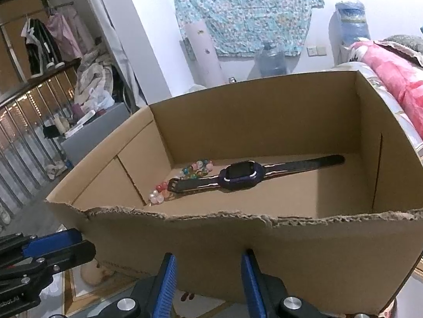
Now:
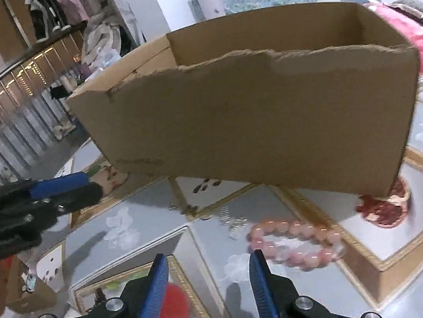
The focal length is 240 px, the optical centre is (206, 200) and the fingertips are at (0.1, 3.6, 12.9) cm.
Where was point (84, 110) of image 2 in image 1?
[63, 217]
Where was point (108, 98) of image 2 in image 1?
[86, 218]
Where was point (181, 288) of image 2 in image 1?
out of view
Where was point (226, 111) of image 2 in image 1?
[212, 252]
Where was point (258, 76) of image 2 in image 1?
[251, 235]
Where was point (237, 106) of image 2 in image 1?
[224, 252]
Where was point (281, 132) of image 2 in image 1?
[269, 272]
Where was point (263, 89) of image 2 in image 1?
[252, 243]
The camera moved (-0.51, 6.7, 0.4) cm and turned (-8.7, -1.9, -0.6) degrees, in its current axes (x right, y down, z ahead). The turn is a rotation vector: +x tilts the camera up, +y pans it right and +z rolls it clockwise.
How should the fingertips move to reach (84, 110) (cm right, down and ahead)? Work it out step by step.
Match in image 1: (63, 217)
Lens distortion: too large to triangulate
Estimated depth ≈ 20.2 cm
Right of the camera ≈ -12.0 cm
Down from the camera ≈ -8.9 cm
Offset = (right, down, depth) − fingertips = (-12.0, -8.9, 20.2) − (0.1, 3.6, 12.9) = (-12.1, -12.5, 7.3) cm
Would the fingertips close on that exact spot? no
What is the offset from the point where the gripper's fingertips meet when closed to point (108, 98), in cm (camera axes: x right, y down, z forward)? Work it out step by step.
Match in image 1: (86, 218)
Lens distortion: too large to triangulate
Estimated depth ≈ 17.6 cm
Right of the camera ≈ -8.3 cm
Down from the camera ≈ -8.5 cm
Offset = (right, down, depth) − fingertips = (-8.3, -8.5, 17.6) − (0.1, 3.6, 12.9) = (-8.4, -12.1, 4.7) cm
Would the fingertips close on that exact spot? no
